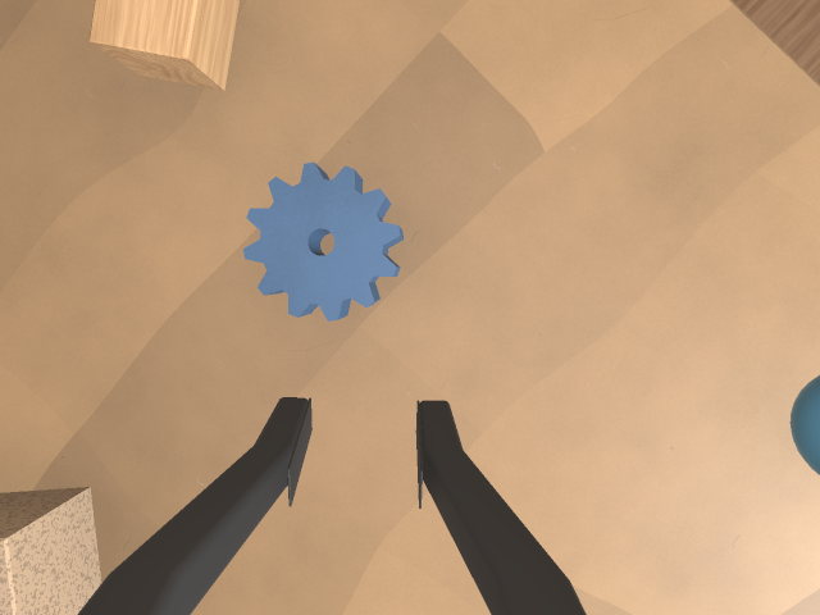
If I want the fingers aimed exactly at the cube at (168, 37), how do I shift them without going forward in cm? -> 6.1 cm to the left, 11.3 cm up
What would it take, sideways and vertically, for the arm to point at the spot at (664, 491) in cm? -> 11.0 cm to the right, 4.3 cm down
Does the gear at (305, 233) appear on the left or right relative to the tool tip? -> left
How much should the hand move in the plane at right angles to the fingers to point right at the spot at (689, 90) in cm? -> 11.6 cm to the right, 9.8 cm up
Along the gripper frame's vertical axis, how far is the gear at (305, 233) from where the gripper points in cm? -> 5.2 cm up
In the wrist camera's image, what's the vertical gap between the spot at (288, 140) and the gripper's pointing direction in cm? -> 8.0 cm up
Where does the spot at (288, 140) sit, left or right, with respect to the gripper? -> left
